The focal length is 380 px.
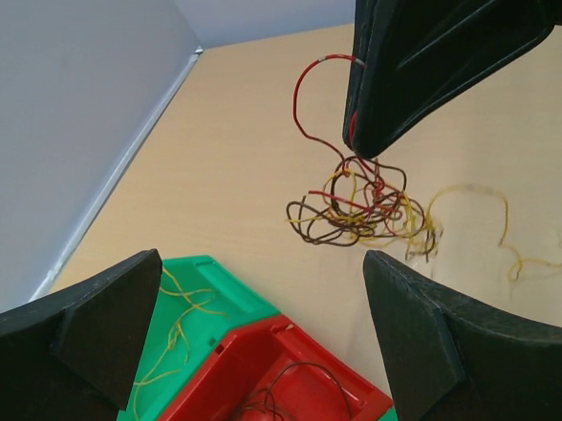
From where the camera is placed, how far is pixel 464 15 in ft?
0.443

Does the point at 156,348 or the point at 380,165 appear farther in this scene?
the point at 380,165

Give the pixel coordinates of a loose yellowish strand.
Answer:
(507, 215)

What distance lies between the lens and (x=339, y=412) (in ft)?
0.990

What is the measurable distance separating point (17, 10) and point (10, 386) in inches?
24.21

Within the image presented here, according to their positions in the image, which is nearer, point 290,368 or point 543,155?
point 290,368

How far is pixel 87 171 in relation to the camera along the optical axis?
608 millimetres

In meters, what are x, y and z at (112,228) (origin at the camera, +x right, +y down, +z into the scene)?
(-0.254, 0.027, 0.556)

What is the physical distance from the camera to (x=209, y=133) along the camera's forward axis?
0.609m

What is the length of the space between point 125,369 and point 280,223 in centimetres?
33.8

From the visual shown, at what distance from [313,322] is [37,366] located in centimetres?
30.8

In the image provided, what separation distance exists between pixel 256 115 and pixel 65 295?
0.528m

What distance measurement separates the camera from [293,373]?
331 millimetres

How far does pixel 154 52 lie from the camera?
71.8cm

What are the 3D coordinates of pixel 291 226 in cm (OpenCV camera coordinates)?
(1.3, 1.9, 43.8)

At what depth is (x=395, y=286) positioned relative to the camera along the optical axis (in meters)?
0.114

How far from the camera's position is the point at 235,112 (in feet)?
2.030

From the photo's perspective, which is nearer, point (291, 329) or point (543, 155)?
point (291, 329)
